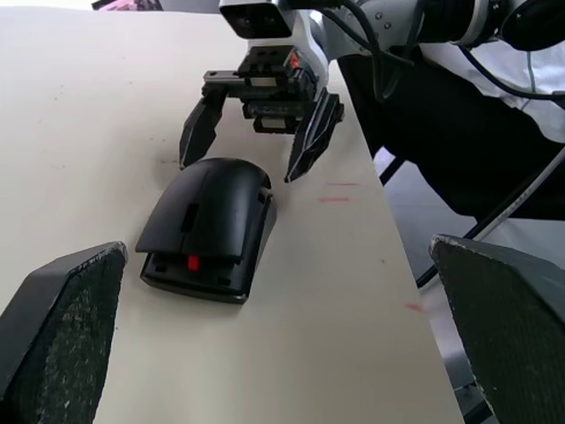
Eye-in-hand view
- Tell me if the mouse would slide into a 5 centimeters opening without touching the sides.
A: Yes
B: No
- B: No
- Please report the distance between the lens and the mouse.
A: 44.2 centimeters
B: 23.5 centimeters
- B: 23.5 centimeters
